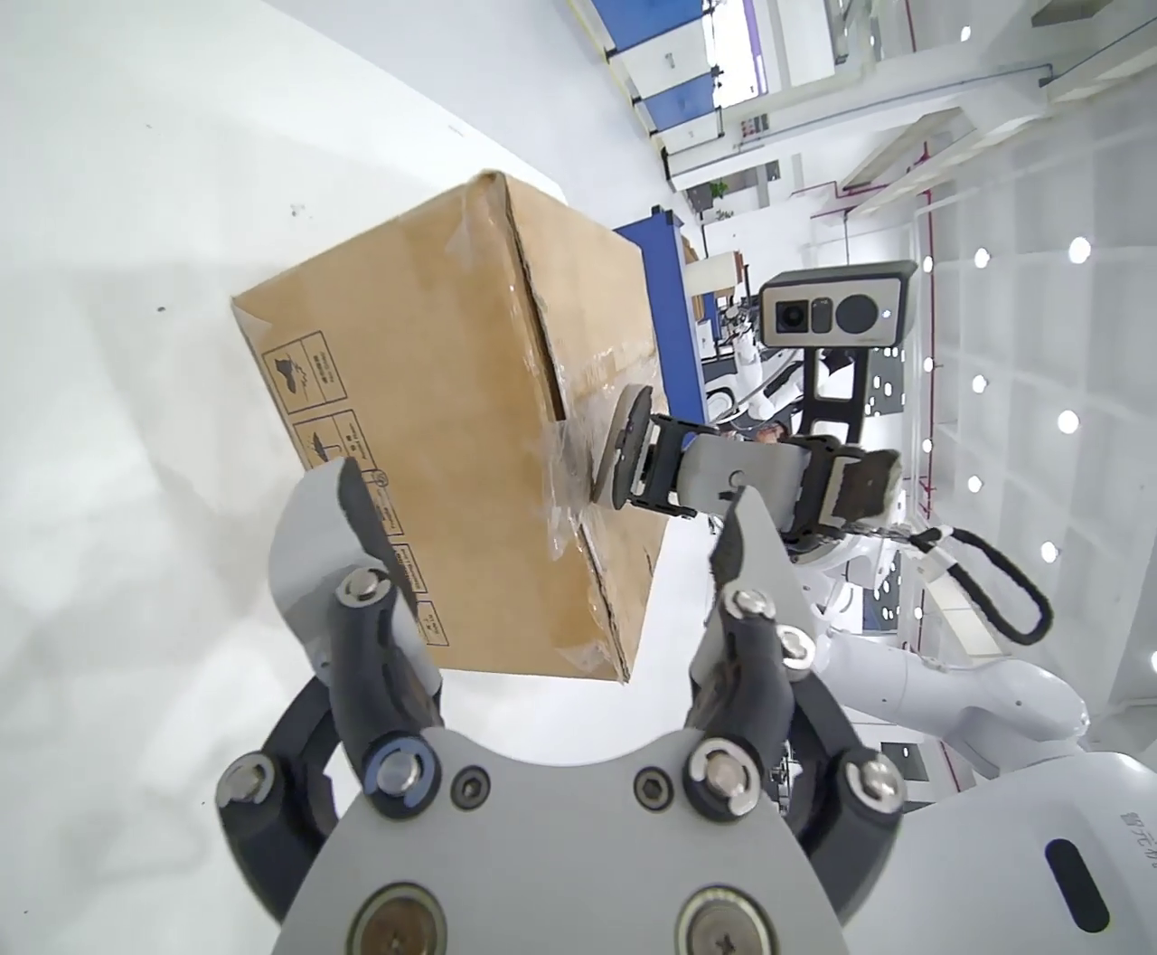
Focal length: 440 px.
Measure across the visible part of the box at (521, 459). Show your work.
True span: about 23.7 cm
Endpoints: (402, 216), (628, 677)
Span in the image = sqrt((628 - 402)^2 + (677 - 216)^2) = 513 px
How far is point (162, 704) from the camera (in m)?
0.17
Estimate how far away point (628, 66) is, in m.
4.31
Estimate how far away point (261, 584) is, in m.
0.21
